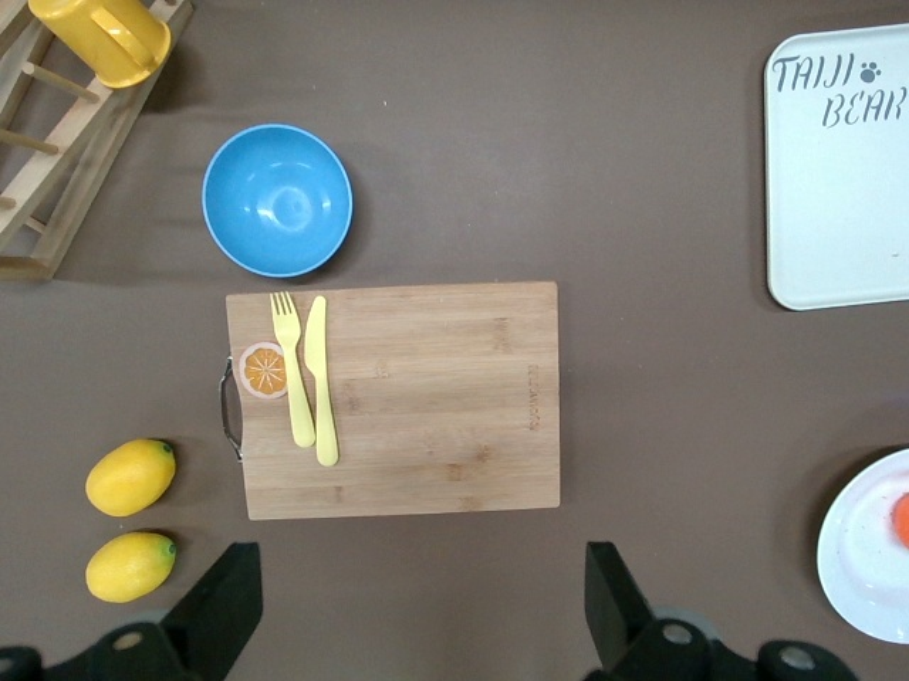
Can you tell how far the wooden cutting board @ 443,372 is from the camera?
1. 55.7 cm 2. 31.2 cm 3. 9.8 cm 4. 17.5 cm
1. 55.7 cm
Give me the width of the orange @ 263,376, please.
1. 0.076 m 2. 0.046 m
2. 0.046 m
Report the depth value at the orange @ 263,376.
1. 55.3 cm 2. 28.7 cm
1. 55.3 cm
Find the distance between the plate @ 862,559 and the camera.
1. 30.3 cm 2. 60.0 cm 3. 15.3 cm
2. 60.0 cm
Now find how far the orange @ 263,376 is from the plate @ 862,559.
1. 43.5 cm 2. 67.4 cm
2. 67.4 cm
